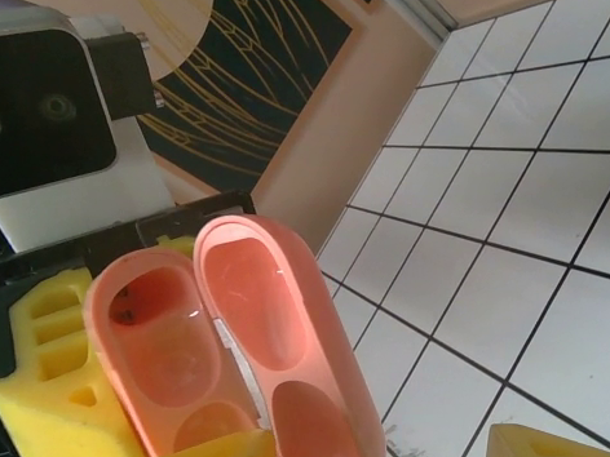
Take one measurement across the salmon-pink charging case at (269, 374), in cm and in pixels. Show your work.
True span ≈ 4.4 cm
Endpoints: (136, 429), (348, 342)
Span in the image = √((348 − 136)² + (429 − 342)²) = 229 px
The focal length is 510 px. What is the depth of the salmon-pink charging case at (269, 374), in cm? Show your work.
Depth = focal length × true span / span in the image = 510 × 4.4 / 229 = 9.8 cm
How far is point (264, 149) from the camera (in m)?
0.731
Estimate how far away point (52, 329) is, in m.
0.119
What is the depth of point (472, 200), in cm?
51.3
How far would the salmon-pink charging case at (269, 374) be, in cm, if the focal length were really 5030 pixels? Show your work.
Depth = focal length × true span / span in the image = 5030 × 4.4 / 229 = 96.6 cm
